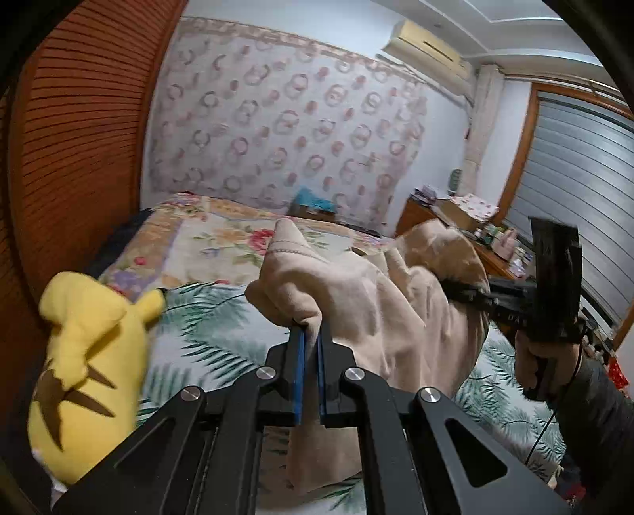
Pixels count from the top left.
1. Does point 176,89 sit beyond the 0.62 m mark from the camera?
Yes.
2. Has point 170,384 got more than 0.096 m of space between it and the camera?
Yes.
3. How far away does point 291,124 sit from the point where this was shot (m)?
1.63 m.
